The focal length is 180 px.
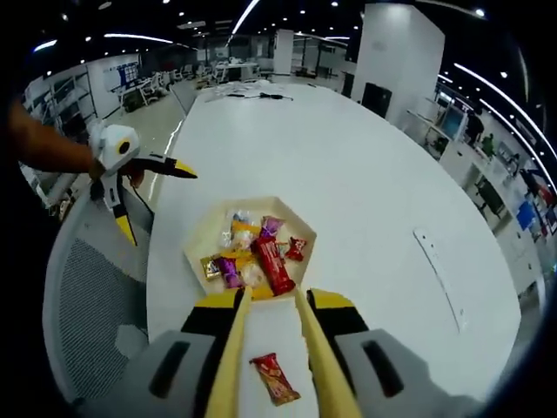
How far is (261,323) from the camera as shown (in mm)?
230

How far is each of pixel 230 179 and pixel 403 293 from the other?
45.4 cm

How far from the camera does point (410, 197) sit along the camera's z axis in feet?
1.449

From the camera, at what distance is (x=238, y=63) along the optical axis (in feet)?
13.325

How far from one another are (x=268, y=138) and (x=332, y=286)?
49.2 centimetres

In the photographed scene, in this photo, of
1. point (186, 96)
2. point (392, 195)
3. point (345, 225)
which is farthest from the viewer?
point (186, 96)

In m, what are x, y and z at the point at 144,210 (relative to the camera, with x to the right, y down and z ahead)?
(-0.294, -0.002, 0.333)

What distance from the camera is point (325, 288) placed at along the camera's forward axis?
27.2 centimetres

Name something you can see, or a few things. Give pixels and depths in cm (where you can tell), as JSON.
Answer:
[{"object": "long white counter", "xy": [365, 218], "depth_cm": 37.7}, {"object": "mesh office chair", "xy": [97, 306]}]

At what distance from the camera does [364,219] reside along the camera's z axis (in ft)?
1.221

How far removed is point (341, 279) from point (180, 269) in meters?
0.276

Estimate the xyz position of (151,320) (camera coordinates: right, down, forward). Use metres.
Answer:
(-0.200, 0.177, 0.205)

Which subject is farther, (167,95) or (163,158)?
(167,95)

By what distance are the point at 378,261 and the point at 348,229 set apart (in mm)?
91

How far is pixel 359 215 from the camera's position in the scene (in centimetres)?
38.0

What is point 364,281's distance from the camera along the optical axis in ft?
0.914

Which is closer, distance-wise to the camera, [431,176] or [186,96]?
[431,176]

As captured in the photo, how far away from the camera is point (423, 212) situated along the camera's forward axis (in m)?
0.404
